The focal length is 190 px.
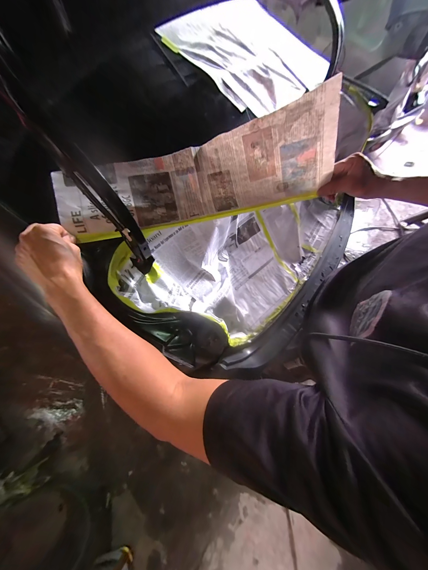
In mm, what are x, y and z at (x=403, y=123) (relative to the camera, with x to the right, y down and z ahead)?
(1631, -1390, 1627)

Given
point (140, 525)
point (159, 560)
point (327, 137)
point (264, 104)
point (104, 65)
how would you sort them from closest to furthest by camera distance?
point (327, 137), point (104, 65), point (264, 104), point (159, 560), point (140, 525)

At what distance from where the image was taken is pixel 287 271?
77.2cm

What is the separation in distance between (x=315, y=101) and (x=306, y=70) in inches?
26.07

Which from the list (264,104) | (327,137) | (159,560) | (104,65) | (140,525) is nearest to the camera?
(327,137)

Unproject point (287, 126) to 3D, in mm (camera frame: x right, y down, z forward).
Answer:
(141, -305, 364)

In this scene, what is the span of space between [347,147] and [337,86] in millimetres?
654

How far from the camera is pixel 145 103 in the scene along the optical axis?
47.1 centimetres

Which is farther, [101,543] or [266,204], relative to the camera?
[101,543]

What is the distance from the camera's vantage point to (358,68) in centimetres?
135.2

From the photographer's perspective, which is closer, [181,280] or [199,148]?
[199,148]

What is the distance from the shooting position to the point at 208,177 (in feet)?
1.409

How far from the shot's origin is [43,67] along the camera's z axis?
1.217 ft

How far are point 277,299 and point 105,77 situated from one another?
766 millimetres

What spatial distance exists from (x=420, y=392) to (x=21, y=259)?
486mm

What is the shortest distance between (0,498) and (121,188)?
1498 mm

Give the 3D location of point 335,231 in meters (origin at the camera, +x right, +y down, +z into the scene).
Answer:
(0.576, -0.254, 0.895)

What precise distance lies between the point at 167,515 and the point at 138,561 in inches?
6.77

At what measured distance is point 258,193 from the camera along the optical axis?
435 millimetres

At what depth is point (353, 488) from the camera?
0.123 metres

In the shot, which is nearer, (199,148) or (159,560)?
(199,148)

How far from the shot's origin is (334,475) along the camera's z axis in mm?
131

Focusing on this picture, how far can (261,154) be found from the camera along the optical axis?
1.334ft
